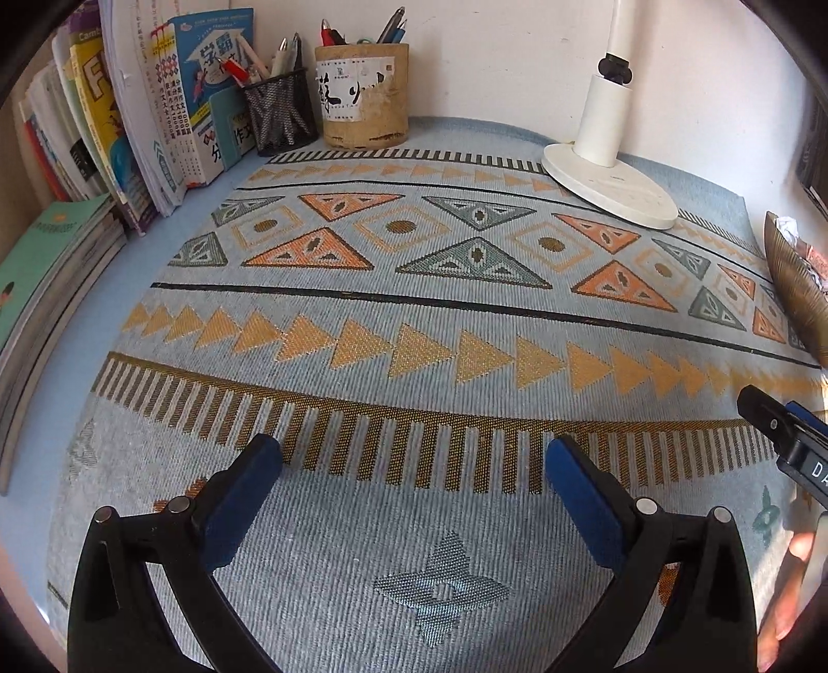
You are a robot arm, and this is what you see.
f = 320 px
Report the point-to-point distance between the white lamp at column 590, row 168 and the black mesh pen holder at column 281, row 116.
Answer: It comes to 33.7 centimeters.
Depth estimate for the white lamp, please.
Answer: It's about 24.5 centimeters away.
